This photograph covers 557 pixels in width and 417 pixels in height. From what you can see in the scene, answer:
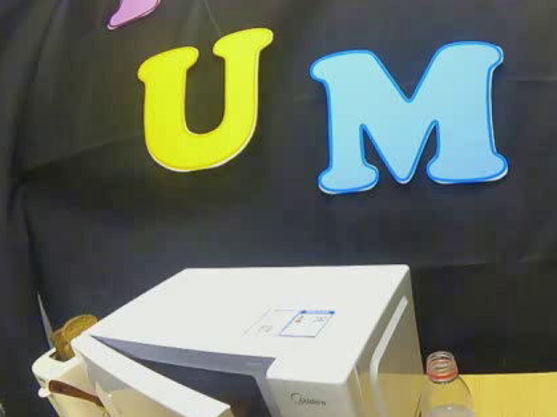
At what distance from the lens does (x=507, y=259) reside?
2.228 feet

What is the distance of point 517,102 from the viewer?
656 mm

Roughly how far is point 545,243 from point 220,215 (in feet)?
2.154

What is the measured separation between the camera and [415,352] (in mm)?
576

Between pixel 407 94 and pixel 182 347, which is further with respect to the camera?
pixel 407 94

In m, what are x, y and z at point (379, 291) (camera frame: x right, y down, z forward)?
(0.127, 0.120, 0.523)

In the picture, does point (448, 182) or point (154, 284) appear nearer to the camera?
point (448, 182)

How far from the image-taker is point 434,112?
28.41 inches

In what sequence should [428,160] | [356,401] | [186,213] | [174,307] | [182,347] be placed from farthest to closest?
[186,213] → [428,160] → [174,307] → [182,347] → [356,401]

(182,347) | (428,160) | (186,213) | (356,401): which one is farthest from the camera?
(186,213)

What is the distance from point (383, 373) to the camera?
1.392ft

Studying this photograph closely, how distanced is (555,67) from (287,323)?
25.99 inches

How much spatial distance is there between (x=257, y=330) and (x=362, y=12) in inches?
26.32

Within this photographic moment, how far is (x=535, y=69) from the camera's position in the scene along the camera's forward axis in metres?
0.638

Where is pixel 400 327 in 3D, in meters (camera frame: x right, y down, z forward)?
(0.152, 0.173, 0.512)

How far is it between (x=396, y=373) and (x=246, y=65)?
71.1cm

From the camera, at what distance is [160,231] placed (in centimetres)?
98.0

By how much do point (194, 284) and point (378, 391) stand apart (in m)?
0.372

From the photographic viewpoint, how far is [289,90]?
0.829 metres

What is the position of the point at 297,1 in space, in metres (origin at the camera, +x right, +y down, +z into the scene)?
(-0.020, -0.478, 0.810)

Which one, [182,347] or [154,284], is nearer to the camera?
[182,347]

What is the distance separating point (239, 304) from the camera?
0.555 m

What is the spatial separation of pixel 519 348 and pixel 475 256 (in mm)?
230
